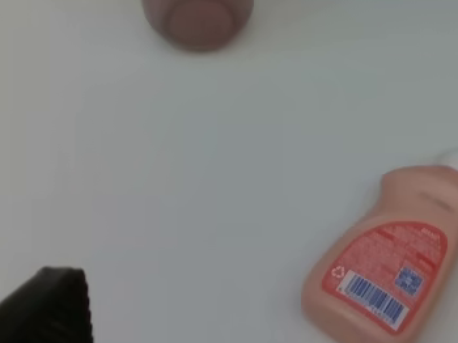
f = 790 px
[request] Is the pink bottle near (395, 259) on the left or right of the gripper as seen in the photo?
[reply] For the pink bottle near (395, 259), it's right.
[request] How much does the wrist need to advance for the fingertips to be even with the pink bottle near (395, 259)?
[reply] Looks like 20.1 centimetres.
